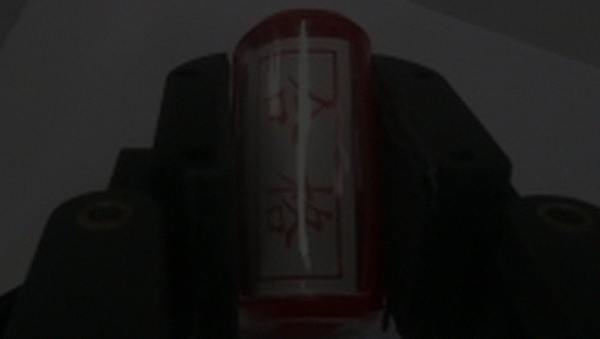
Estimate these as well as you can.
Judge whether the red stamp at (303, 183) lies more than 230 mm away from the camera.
No
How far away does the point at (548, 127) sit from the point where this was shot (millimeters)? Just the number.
143
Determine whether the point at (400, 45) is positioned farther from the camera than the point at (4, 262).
Yes
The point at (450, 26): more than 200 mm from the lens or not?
No
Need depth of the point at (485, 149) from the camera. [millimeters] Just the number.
88
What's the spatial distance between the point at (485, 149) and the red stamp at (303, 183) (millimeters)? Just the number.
27
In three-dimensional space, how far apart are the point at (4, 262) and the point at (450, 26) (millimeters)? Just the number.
102
